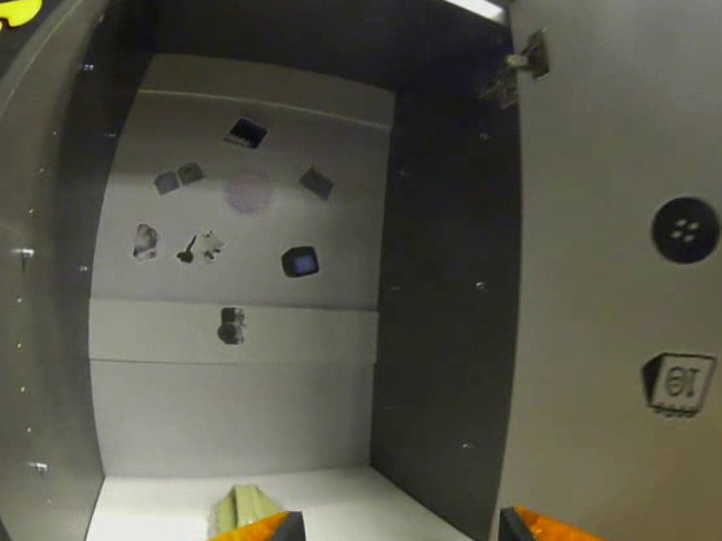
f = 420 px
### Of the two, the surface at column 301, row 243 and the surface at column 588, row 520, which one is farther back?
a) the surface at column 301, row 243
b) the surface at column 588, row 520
a

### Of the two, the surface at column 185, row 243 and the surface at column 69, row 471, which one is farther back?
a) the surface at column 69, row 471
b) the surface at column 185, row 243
b

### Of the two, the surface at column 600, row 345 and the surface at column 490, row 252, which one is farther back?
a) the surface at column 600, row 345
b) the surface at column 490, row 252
b

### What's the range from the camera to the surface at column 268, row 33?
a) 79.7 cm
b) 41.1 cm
b

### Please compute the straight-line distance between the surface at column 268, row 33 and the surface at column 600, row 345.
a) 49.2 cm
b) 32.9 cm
a

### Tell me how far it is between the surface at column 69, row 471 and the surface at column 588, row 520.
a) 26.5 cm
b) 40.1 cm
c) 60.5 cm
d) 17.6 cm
b

